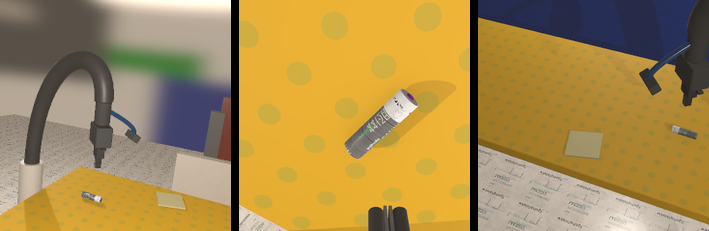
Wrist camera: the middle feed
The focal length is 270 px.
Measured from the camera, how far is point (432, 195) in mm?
256

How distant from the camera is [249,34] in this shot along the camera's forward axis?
0.643ft

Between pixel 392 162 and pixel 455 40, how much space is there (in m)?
0.11

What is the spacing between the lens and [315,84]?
8.28 inches

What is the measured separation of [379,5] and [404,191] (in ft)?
0.54

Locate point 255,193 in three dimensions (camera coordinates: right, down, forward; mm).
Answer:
(-96, 75, 268)

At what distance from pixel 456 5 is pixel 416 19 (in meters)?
0.03

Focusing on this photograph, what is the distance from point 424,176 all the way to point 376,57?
0.12 meters

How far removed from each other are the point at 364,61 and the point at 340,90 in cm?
3.0

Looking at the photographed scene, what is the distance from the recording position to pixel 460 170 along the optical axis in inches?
9.45

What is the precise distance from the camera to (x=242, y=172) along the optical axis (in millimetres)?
256

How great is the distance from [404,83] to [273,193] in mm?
164

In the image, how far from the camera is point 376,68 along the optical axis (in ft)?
0.66

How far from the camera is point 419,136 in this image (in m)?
0.23

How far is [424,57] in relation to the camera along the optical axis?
0.639ft

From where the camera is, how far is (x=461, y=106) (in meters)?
0.21

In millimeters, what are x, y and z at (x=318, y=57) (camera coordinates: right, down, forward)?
(-26, -42, 200)

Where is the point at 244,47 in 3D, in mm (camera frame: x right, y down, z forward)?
(-79, -49, 200)
